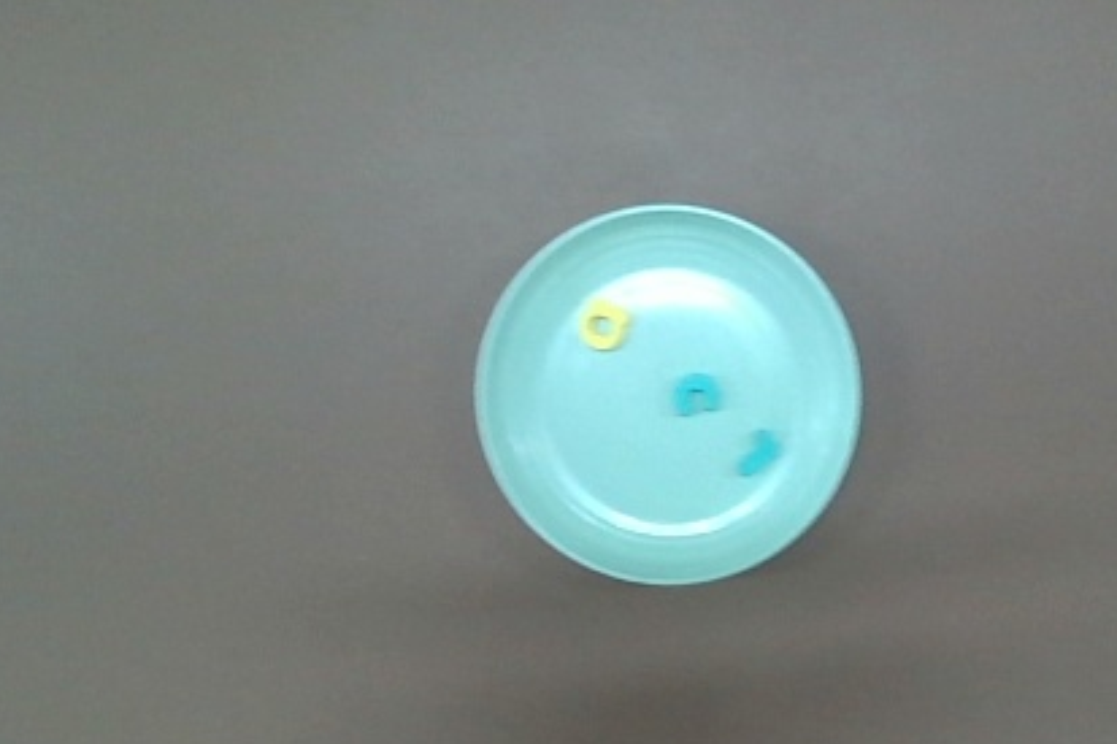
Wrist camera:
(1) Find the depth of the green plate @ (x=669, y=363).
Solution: 558 millimeters
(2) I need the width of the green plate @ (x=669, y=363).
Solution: 197 millimeters
